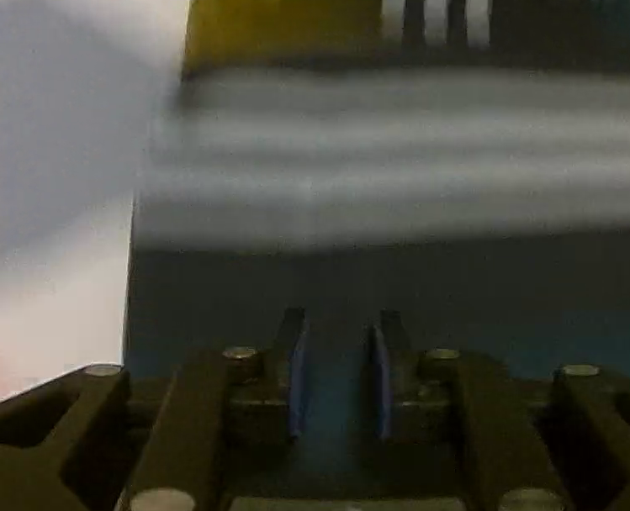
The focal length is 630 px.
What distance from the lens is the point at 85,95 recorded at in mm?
199

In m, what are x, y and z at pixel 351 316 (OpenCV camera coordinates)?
(0.009, 0.016, 0.166)

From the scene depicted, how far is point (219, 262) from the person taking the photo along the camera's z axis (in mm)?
172

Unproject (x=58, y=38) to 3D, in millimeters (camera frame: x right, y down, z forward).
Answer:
(-94, -76, 205)

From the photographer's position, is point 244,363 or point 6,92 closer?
point 244,363

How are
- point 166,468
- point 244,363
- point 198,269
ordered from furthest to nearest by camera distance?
point 198,269, point 244,363, point 166,468

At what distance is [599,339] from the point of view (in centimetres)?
16.9

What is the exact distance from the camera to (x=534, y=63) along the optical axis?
0.631 ft

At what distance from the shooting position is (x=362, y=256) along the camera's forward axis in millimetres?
173

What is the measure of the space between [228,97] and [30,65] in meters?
0.08

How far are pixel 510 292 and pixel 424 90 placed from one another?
0.07 m

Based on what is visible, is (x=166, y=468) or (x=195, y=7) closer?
(x=166, y=468)

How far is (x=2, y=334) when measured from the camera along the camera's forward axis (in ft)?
0.58

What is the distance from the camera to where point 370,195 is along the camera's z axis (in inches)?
7.13

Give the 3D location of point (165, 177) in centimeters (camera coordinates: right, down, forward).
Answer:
(-4.5, -2.2, 18.3)

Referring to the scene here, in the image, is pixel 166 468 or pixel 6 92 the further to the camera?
pixel 6 92

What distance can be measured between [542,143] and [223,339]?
0.11m

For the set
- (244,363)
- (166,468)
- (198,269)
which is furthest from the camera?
(198,269)

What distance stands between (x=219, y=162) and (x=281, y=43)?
45mm

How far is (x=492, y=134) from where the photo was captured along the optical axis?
7.33 inches

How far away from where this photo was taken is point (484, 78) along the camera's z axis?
0.624 ft

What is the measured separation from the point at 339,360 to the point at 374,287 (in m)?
0.02

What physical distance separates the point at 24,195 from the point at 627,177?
0.20 metres
